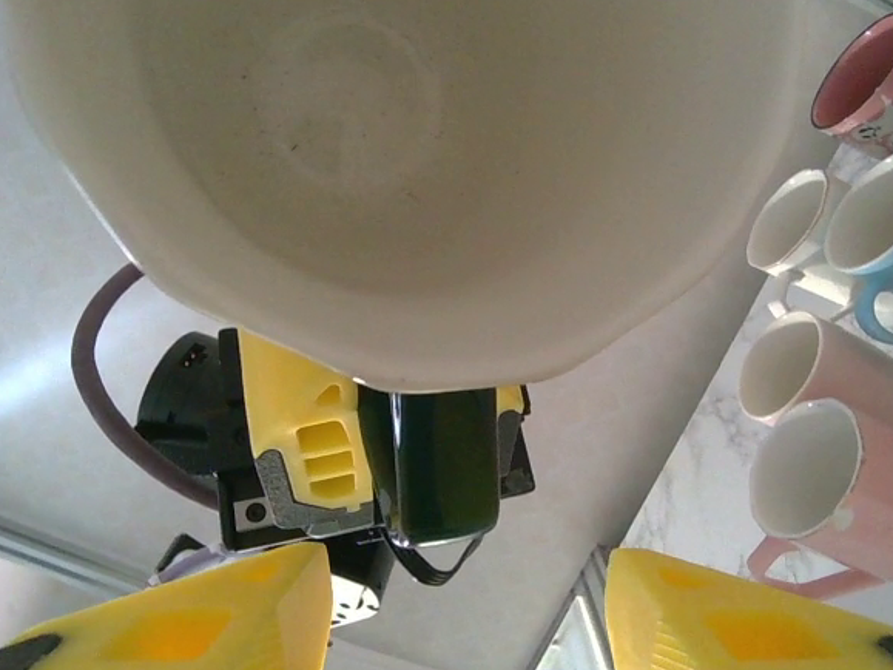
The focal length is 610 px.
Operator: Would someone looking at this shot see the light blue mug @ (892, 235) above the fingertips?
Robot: Yes.
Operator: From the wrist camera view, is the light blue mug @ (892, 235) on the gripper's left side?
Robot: No.
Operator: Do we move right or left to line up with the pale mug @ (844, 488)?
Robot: Right.
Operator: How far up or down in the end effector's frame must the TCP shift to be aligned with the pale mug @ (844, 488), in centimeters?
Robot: Down 12.8 cm.
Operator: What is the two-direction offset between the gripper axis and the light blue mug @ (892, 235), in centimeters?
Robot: Right 26.7 cm; down 2.7 cm.
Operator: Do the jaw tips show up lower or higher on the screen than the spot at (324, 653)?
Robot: Higher.
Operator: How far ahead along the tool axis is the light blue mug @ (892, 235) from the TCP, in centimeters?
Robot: 30.9 cm.
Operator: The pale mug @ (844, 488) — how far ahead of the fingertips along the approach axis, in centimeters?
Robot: 18.4 cm.
